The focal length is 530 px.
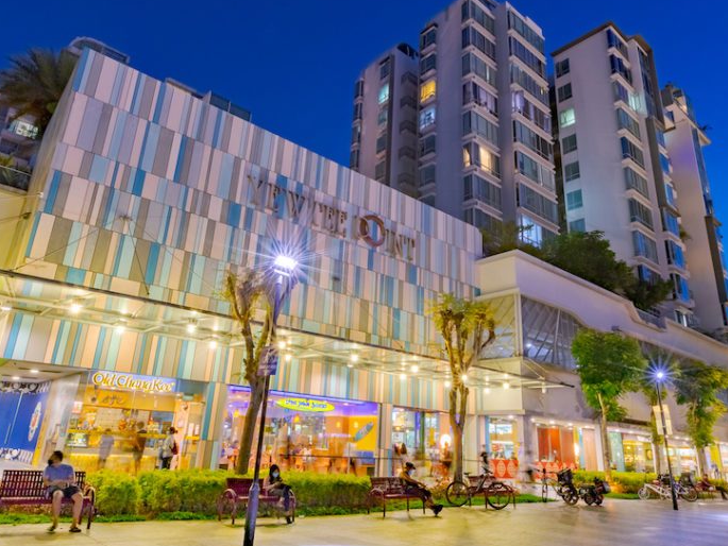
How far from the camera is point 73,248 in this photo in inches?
712

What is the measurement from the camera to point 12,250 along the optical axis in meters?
18.8

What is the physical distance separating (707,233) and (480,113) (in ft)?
113

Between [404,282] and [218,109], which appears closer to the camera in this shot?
[218,109]

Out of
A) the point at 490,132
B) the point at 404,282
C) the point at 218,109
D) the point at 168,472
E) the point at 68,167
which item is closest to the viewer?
the point at 168,472

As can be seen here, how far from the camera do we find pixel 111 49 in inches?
1736

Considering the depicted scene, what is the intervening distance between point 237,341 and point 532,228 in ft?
111

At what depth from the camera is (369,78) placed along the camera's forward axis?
62321 mm

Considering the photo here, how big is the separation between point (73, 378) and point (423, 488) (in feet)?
40.6

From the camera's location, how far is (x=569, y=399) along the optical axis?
98.7 feet

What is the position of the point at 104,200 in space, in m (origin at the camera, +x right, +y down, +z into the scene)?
(-9.32, -2.63, 19.03)

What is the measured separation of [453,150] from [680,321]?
2797cm

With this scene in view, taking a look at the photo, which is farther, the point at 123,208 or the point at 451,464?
the point at 451,464

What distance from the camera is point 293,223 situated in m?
24.3

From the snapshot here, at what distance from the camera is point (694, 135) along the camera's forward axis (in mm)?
67157

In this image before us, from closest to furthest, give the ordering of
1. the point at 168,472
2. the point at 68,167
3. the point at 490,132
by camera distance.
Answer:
the point at 168,472
the point at 68,167
the point at 490,132

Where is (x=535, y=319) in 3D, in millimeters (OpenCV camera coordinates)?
(9868, 2643, 30512)

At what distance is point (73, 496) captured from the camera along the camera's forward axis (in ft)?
31.2

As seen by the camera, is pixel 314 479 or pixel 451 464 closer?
pixel 314 479

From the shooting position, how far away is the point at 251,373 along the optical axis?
14.1 m

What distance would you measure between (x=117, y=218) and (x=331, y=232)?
32.0ft

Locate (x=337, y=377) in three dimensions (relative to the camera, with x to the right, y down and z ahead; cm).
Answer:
(-117, 462, 2355)

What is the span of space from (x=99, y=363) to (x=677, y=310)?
169ft
